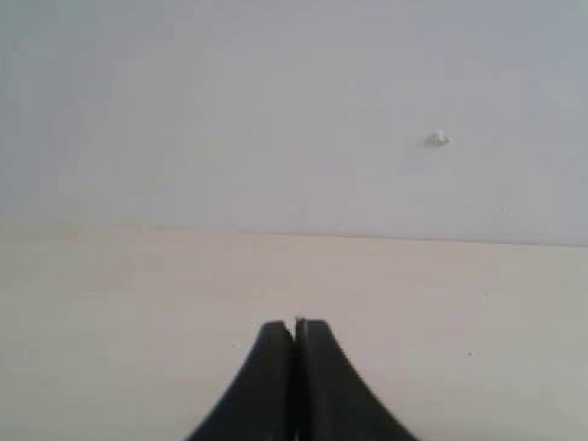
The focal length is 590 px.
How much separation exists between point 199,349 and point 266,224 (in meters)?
0.228

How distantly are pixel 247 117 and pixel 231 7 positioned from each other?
0.113 m

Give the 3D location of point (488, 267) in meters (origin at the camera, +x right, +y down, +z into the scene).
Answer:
(0.212, 0.051, 0.651)

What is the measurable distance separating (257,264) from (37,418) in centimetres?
27.4

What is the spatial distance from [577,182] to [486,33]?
202 millimetres

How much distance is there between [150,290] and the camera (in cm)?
58.5

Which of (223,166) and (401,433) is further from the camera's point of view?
(223,166)

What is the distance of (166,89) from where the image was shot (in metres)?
0.619

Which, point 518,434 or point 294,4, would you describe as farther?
point 294,4

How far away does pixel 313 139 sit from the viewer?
642 millimetres

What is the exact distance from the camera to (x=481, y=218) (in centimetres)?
68.4

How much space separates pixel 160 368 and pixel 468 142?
0.392m

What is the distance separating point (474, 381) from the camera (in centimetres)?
47.5

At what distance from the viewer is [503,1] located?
56.5 centimetres

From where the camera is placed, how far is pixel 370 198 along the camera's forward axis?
67.6cm

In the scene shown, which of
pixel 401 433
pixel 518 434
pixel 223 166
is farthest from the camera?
pixel 223 166

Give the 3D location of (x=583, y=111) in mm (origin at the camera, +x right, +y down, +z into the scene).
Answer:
(298, -113, 616)

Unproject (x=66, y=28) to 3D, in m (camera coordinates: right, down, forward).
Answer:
(-0.228, -0.193, 0.591)

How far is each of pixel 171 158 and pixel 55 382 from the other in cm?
28.3

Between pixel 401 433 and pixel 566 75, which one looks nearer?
pixel 401 433

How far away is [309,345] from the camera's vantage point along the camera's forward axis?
104 mm

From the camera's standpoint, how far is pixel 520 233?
69.2 centimetres

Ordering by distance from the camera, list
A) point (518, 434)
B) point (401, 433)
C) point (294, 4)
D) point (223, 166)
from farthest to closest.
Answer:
point (223, 166)
point (294, 4)
point (518, 434)
point (401, 433)
